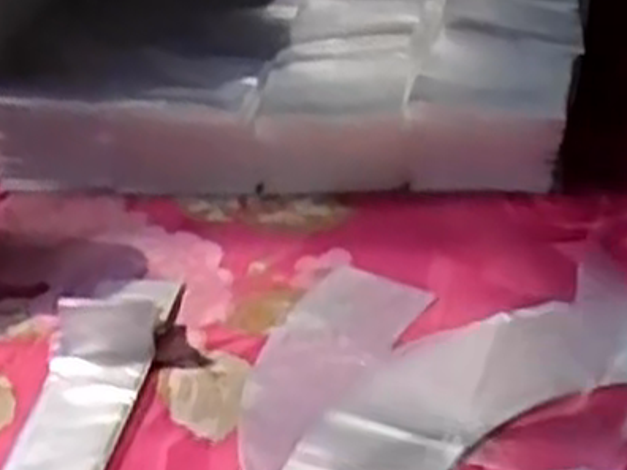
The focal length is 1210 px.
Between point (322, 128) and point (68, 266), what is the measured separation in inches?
6.22

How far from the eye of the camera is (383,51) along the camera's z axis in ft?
2.30

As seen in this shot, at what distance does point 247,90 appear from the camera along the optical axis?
0.68m

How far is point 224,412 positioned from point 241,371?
0.085 feet

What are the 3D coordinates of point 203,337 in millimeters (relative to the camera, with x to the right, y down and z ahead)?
(-55, 51, 603)

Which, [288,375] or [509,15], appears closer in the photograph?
[288,375]

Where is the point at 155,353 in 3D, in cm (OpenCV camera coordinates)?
(-7.7, 5.8, 59.6)

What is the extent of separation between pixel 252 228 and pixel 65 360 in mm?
137

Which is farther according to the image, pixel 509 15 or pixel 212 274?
pixel 509 15

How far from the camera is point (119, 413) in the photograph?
55.9 cm

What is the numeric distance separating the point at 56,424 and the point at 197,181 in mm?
198

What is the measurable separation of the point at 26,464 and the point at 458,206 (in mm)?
266

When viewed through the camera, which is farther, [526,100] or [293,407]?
[526,100]

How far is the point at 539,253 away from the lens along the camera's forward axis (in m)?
0.62

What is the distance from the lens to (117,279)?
0.65 m

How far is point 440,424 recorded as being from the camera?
522 mm

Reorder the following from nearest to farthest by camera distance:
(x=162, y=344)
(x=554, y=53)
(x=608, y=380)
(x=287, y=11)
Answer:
(x=608, y=380), (x=162, y=344), (x=554, y=53), (x=287, y=11)

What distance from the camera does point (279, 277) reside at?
2.074 ft

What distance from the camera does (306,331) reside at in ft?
1.95

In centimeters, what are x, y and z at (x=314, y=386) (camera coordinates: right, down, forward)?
(0.0, 7.0, 56.0)

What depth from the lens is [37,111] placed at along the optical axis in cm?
69.7

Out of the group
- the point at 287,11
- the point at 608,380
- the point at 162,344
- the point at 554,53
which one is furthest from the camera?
the point at 287,11

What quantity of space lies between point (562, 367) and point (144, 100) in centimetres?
29.1
